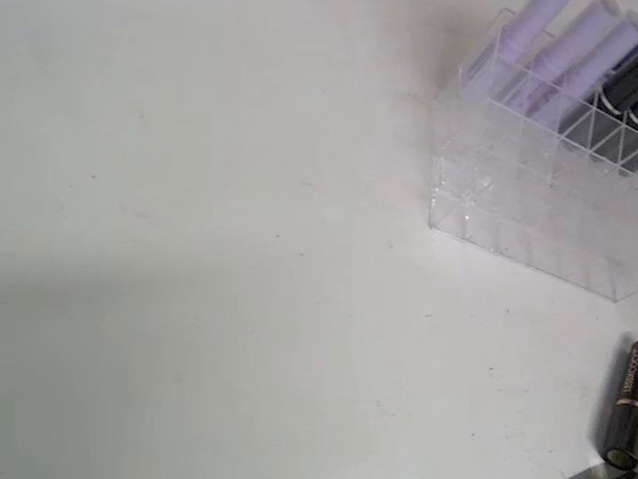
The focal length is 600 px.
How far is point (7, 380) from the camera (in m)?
0.21
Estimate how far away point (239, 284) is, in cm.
26.8
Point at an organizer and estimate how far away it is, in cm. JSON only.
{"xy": [587, 194], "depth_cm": 42.3}
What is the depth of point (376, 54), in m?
0.38
